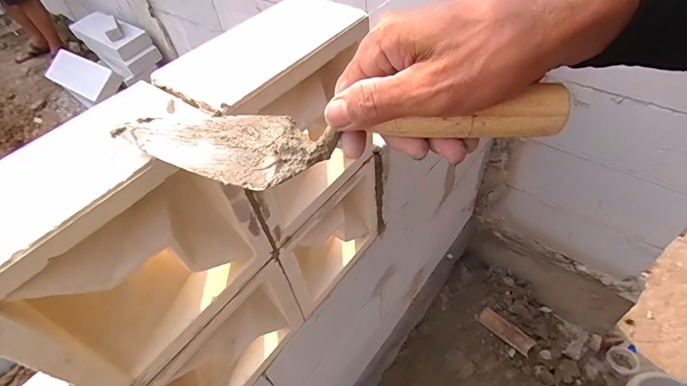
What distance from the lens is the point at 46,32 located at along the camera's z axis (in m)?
1.956

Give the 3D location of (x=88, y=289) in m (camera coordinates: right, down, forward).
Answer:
(-0.186, 0.070, 0.273)

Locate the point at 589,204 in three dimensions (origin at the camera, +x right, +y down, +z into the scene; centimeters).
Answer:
(68.8, 3.1, 104.8)

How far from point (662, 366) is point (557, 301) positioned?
40.0 centimetres

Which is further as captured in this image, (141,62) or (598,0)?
(141,62)

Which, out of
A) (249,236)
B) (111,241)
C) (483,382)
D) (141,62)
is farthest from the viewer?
(141,62)

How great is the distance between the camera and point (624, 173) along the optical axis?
3.065 feet

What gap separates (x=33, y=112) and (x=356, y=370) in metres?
2.094

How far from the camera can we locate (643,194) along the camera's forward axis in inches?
36.93

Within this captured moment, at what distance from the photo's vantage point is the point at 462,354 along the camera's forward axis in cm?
127.2

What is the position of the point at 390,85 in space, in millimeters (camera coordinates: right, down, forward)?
(26, -58, 203)

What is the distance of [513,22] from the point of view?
0.181 meters

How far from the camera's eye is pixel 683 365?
4.177ft

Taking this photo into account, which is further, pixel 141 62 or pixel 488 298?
pixel 141 62

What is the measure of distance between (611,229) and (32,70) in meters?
2.810

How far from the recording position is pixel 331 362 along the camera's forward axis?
973 mm

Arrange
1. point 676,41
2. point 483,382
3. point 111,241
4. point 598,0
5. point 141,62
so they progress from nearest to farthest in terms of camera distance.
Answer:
point 598,0 < point 676,41 < point 111,241 < point 483,382 < point 141,62

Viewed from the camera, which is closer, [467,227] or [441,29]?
[441,29]

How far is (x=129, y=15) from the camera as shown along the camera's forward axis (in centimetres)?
182.9

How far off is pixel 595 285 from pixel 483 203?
16.55 inches

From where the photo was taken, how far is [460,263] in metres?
1.406

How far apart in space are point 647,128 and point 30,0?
257.2 centimetres

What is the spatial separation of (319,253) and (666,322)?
1.501 meters
